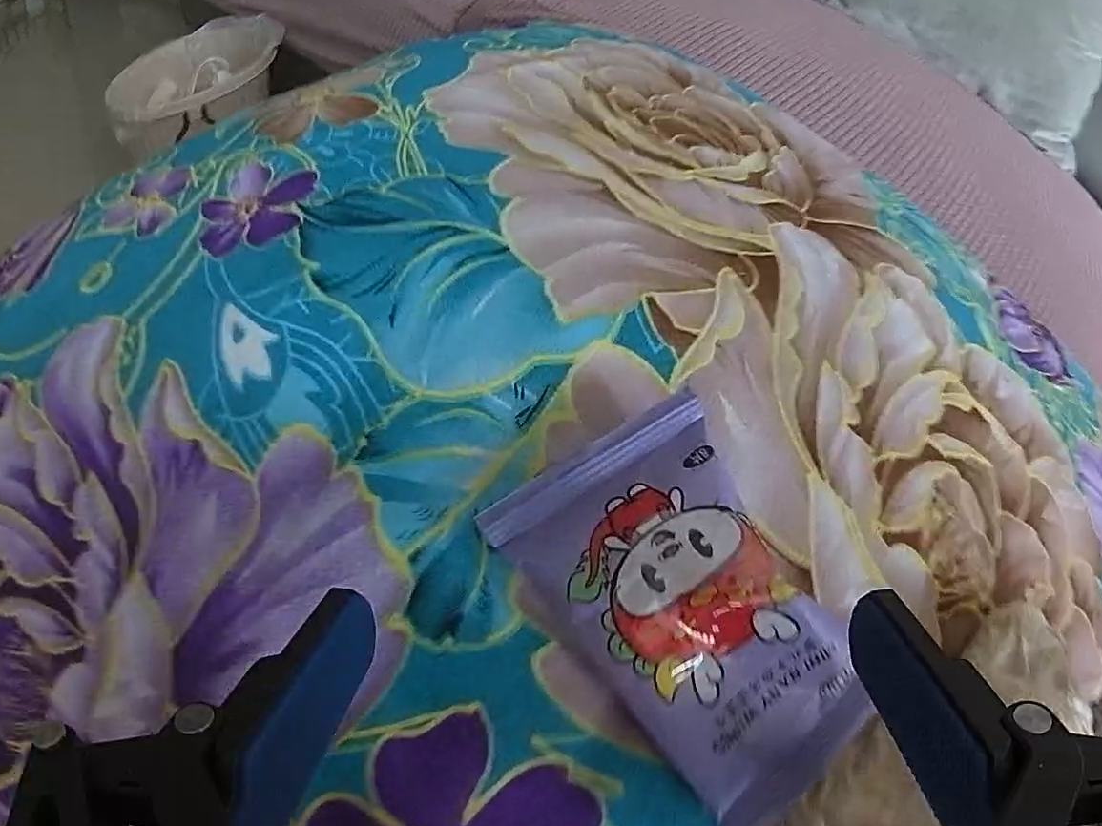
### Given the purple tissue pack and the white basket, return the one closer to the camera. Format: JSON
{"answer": "purple tissue pack"}

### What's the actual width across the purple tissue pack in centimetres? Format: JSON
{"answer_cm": 4.8}

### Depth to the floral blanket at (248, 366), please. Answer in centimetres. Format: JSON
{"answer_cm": 14.3}

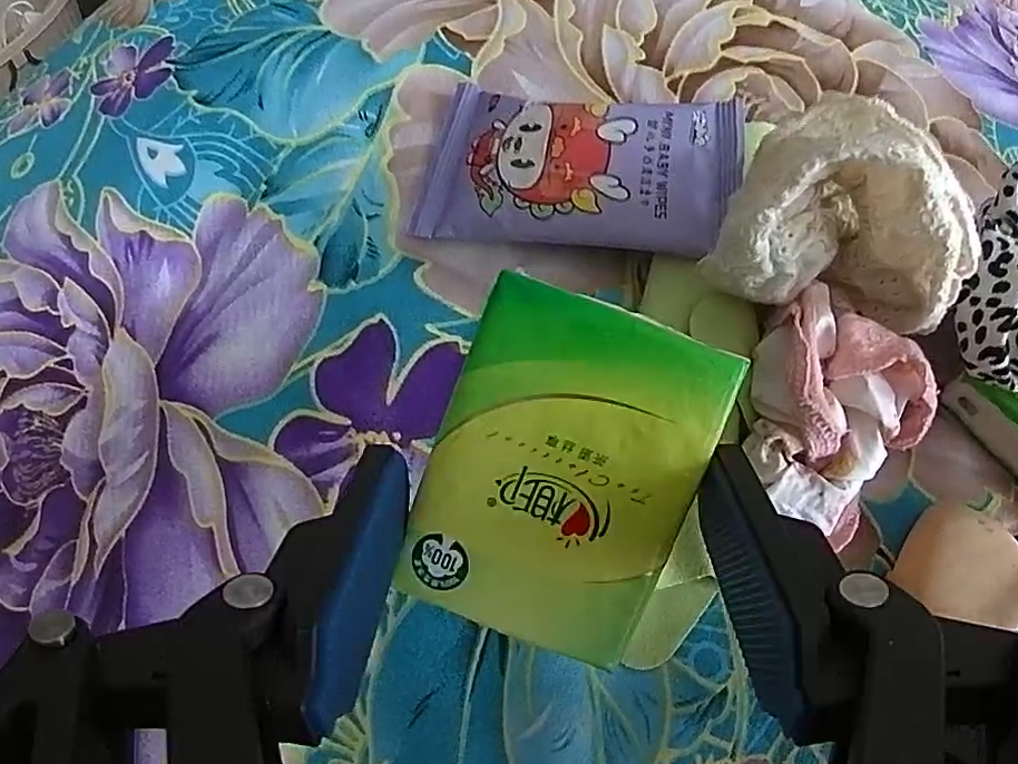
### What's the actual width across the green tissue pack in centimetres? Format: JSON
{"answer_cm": 4.6}

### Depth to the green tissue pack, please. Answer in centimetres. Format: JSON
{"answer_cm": 11.4}

